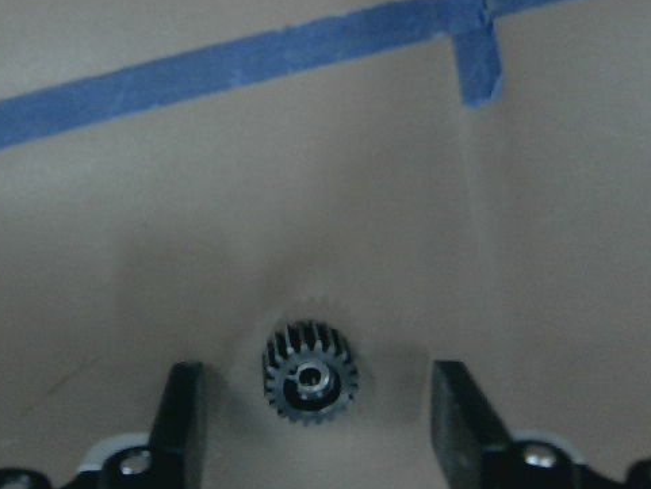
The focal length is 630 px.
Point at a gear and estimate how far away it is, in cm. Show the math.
Position in the image: (310, 370)
Endpoints: (290, 324), (324, 418)
Size in pixels = sqrt((324 - 290)**2 + (418 - 324)**2) = 100 px
Real size ~ 2.3 cm
Distance from the camera = focal length * real size / size in pixels = 630 * 2.3 / 100 = 14.5 cm
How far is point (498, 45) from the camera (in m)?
0.138
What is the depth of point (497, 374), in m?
0.157
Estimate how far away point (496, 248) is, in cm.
14.9
